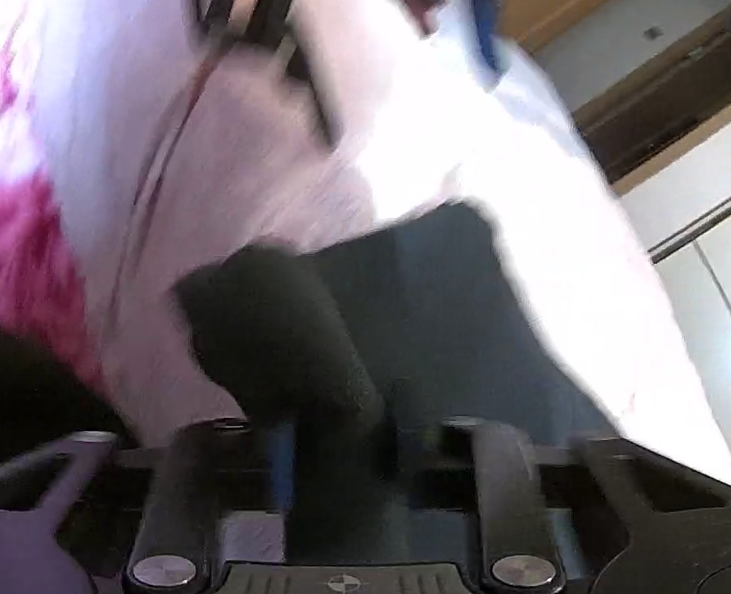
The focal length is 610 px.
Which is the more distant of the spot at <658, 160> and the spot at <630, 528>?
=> The spot at <658, 160>
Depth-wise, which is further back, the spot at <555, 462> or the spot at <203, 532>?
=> The spot at <555, 462>
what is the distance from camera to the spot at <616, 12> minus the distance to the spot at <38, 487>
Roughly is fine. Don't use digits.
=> Two thousand seven hundred eleven millimetres
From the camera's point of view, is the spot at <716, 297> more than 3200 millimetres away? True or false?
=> False
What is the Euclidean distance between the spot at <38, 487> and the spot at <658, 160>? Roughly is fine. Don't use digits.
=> Two thousand three hundred fifty-four millimetres
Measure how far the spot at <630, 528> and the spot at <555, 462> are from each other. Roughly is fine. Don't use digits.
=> Twenty-three millimetres
